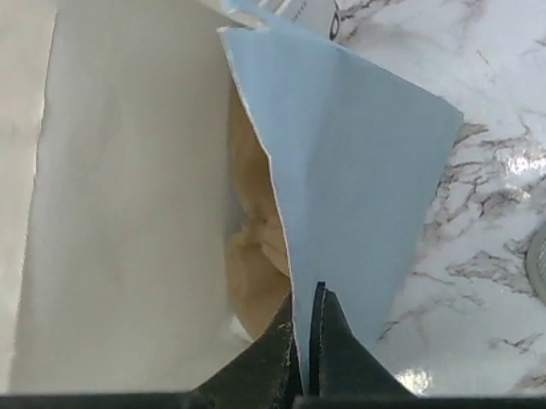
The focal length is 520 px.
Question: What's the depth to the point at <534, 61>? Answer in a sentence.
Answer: I'd say 33.3 centimeters.

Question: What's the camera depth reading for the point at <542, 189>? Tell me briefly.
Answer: Depth: 32.6 centimeters.

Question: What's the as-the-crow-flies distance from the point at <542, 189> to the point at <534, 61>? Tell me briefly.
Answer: ~8.5 centimeters

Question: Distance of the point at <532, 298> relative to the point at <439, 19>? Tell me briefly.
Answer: ~20.3 centimeters

